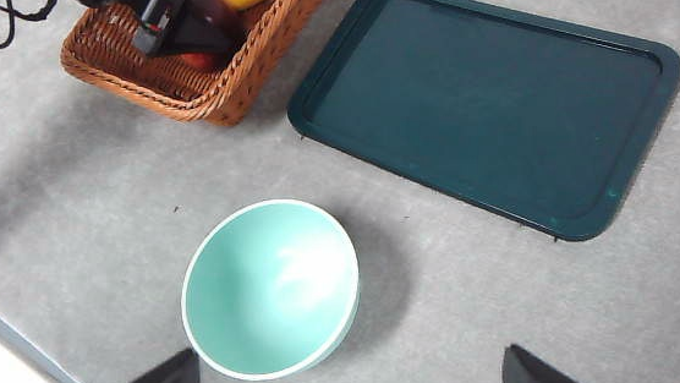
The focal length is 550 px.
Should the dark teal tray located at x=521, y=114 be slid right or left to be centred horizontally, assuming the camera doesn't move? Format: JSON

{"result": "left"}

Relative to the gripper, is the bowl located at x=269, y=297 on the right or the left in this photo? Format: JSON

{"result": "left"}

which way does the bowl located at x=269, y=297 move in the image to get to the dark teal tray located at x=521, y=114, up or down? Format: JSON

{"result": "up"}

